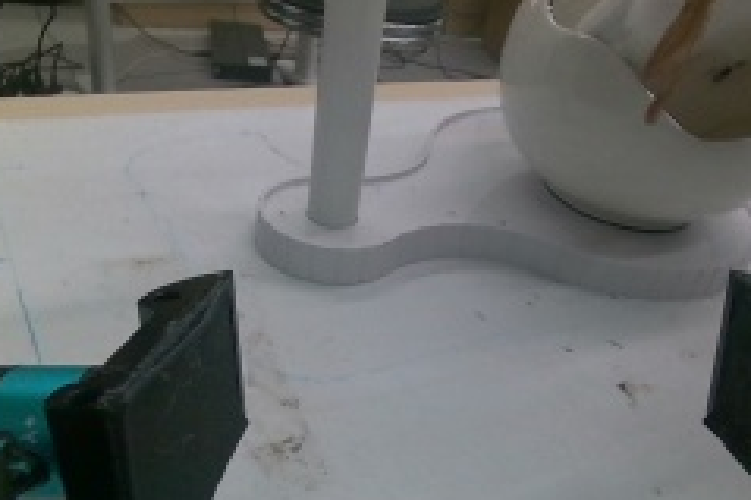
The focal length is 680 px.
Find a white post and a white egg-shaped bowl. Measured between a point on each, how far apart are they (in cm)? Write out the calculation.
White post: pixel (340, 39), depth ≈ 22.5 cm
White egg-shaped bowl: pixel (645, 174), depth ≈ 26.1 cm
Gap in the image plane ≈ 11.9 cm
Depth gap = 26.1 - 22.5 = 3.6 cm
Straight-line distance = √(gap in the image plane² + depth gap²) = √(11.9² + 3.6²) = 12.4 cm
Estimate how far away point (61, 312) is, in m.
0.215
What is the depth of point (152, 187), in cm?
28.5
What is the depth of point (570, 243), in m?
0.280
